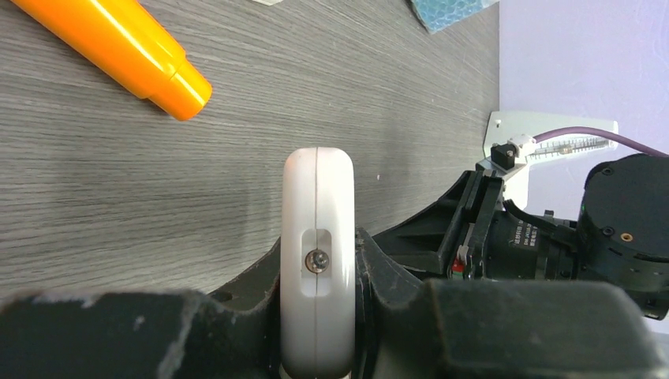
What distance is the surface at column 172, row 327 from the camera at?
(A) 17 mm (B) 8 mm (C) 71 mm (D) 34 mm
Answer: (D) 34 mm
Let me check the distance from the surface at column 13, row 220 to the surface at column 360, row 95.
(A) 162 mm (B) 259 mm (C) 413 mm (D) 658 mm
Answer: (B) 259 mm
The surface at column 464, row 361 or the surface at column 360, row 254, farther from camera?
(A) the surface at column 464, row 361 (B) the surface at column 360, row 254
Answer: (B) the surface at column 360, row 254
Distance between the surface at column 464, row 361 and the surface at column 307, row 166 please
(A) 32 mm (B) 58 mm
Answer: (B) 58 mm
Distance of the surface at column 172, row 327 relative to the surface at column 596, row 357?
(A) 88 mm (B) 40 mm (C) 193 mm
Answer: (B) 40 mm
I want to know how far the surface at column 307, row 166 is from the camera.
(A) 44 mm (B) 23 mm (C) 83 mm
Answer: (C) 83 mm
